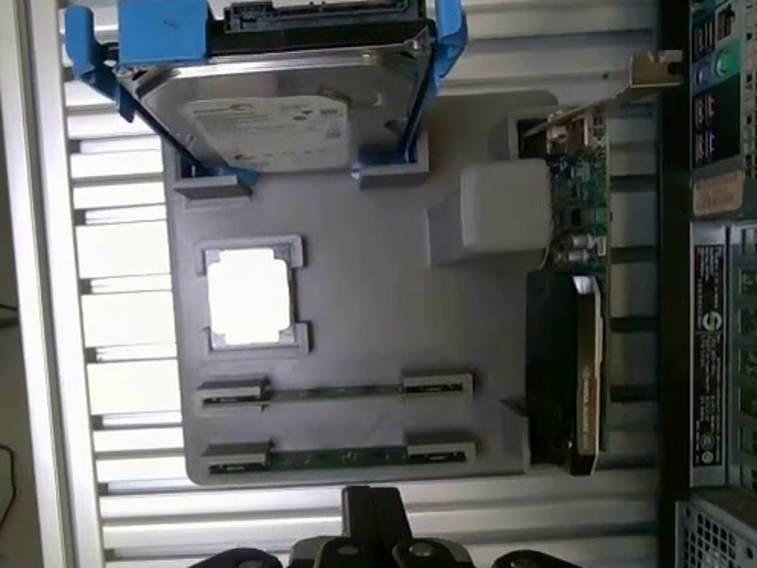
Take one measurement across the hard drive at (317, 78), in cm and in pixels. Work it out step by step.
True span ≈ 11.3 cm
Edges: (99, 89), (444, 73)
Span in the image = √((444 − 99)² + (89 − 73)²) = 345 px
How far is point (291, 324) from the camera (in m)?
0.322
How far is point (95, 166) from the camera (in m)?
0.341
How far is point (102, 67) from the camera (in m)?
0.181
